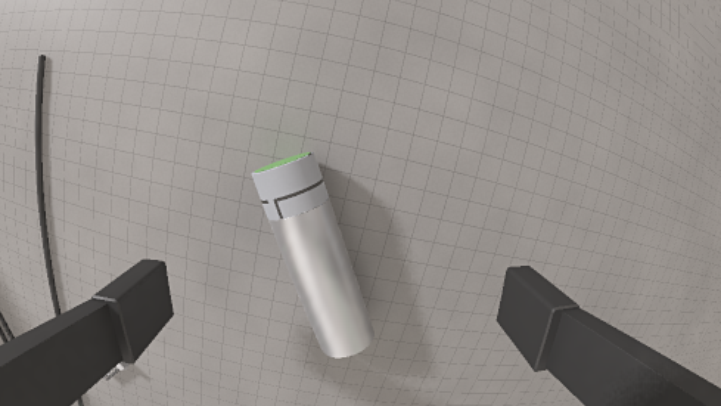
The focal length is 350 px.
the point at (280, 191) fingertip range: 0.04 m
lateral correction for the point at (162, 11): left
